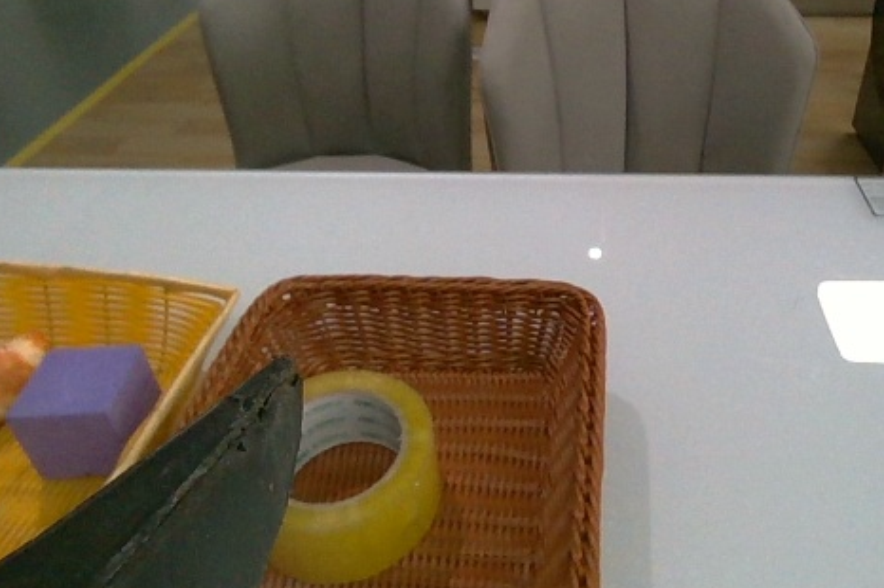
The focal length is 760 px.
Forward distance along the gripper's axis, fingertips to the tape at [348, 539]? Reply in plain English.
The forward distance from the fingertips along the tool axis to the tape at [348, 539] is 17.9 cm.

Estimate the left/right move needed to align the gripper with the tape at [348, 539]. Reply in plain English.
Seen from the wrist camera, the tape at [348, 539] is offset from the fingertips by 11.5 cm left.

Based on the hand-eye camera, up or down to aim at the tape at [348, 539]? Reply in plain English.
To aim directly at the tape at [348, 539], the end effector must shift, in its own camera frame, down.

